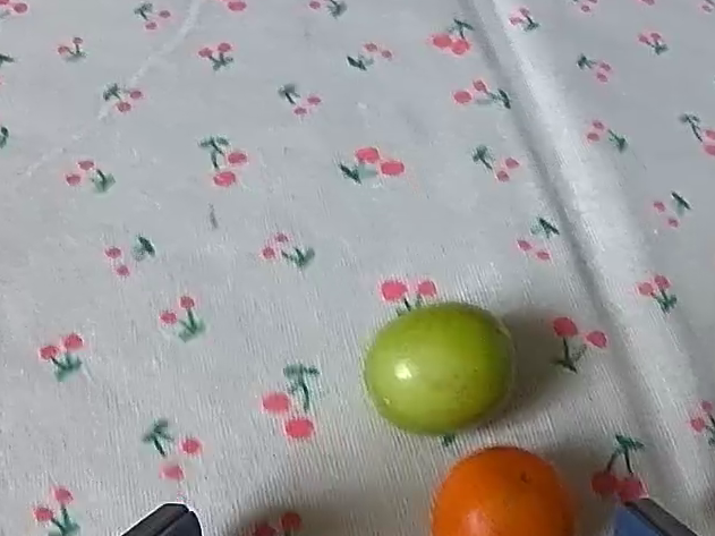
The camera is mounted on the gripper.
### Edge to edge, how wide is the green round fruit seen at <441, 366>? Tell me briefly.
Looks like 31 millimeters.

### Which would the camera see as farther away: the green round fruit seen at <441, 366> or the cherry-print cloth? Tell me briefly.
My answer is the cherry-print cloth.

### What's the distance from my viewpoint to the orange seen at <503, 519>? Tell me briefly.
That's 158 millimeters.

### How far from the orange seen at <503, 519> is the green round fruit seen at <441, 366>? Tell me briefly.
Roughly 34 millimeters in a straight line.

